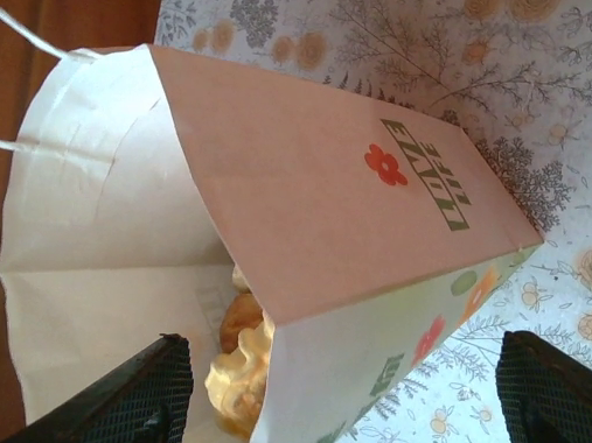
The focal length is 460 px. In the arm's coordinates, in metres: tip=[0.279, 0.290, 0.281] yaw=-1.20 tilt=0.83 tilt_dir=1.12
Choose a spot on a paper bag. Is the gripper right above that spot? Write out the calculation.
Paper bag: pixel (371, 230)
Spot straight below the gripper: (577, 279)
Offset right in the picture ≈ -0.036 m
Offset up in the picture ≈ 0.030 m
Picture right, in the arm's axes = (cos(yaw), sin(yaw)) = (cos(-1.20), sin(-1.20)) = (0.362, -0.932)
Picture up, in the arm's axes = (-sin(yaw), cos(yaw)) = (0.932, 0.362)
Move = offset right · picture right + offset up · picture up = -0.036 · (0.362, -0.932) + 0.030 · (0.932, 0.362) = (0.015, 0.044) m
New position = tip + move = (0.279, 0.290) + (0.015, 0.044) = (0.294, 0.334) m
Length of the move = √(0.015² + 0.044²) = 0.046 m
Lined up (within 0.02 m)? 0.046 ≥ 0.02, so no
